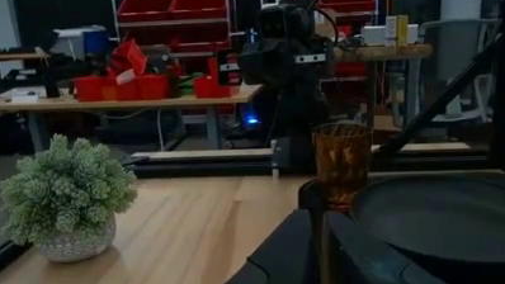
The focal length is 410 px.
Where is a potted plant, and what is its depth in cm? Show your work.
Pixel: (67, 190)
Endpoints: (38, 247), (90, 146)
Size in the image = √((90 - 38)² + (247 - 146)²) = 114 px
Actual size ≈ 12.7 cm
Depth = focal length × actual size / size in the image = 410 × 12.7 / 114 = 45.7 cm
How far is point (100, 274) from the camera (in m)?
0.453
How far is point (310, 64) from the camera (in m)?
0.574
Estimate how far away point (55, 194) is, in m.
0.443
